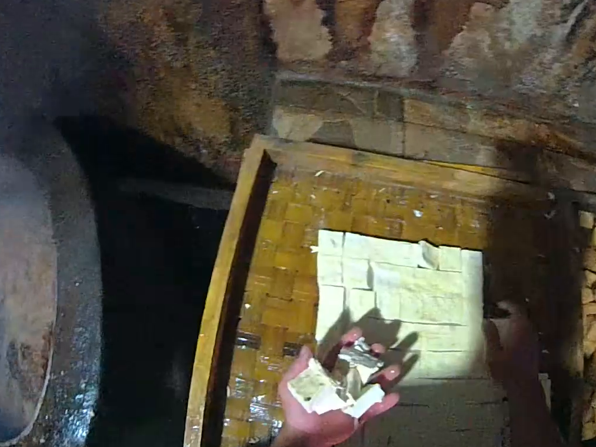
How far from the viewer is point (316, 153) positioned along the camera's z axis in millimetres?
595

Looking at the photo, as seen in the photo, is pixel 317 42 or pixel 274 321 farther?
pixel 317 42

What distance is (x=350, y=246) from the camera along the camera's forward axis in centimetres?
55.9

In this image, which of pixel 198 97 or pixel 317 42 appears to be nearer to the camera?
pixel 317 42

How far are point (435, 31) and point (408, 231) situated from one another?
0.47 meters

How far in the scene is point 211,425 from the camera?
1.505 ft

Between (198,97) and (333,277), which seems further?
(198,97)

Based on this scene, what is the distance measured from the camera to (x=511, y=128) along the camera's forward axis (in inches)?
32.24

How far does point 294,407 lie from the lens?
38.5cm

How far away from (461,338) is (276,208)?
365 mm

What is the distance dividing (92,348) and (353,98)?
83.2cm

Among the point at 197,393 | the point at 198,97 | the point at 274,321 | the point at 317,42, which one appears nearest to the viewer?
the point at 197,393

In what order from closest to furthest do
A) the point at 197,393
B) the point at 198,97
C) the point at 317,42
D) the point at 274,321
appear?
the point at 197,393, the point at 274,321, the point at 317,42, the point at 198,97

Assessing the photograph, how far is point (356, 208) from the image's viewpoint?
0.60m

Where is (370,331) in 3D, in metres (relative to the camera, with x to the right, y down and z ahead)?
(0.103, 0.161, 0.512)

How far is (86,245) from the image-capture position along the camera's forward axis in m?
0.68

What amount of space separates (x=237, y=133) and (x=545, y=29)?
950mm

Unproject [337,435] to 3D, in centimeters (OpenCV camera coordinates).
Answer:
(3.6, 26.0, 38.6)

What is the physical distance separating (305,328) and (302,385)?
0.496ft

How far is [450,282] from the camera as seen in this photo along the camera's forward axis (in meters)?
0.54

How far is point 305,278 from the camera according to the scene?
558 millimetres

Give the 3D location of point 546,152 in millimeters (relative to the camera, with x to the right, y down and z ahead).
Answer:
(660, -183, 792)

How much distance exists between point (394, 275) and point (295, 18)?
59.5cm
